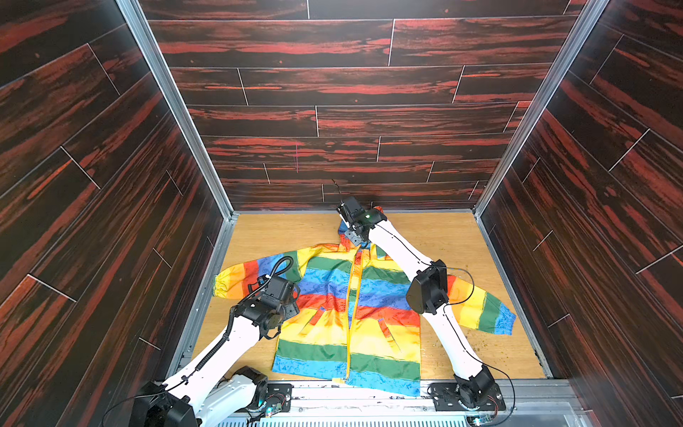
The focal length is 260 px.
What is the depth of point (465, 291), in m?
0.959
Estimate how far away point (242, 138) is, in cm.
96.1
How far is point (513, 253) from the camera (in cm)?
101.2
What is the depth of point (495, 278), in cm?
101.6
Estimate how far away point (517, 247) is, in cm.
99.1
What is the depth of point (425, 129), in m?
0.922
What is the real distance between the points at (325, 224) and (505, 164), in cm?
77.0
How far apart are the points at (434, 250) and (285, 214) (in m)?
0.686
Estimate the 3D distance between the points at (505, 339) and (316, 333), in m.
0.627
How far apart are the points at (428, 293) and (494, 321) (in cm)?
45.1
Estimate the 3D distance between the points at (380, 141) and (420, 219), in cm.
42.9
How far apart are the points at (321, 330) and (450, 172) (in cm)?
80.7
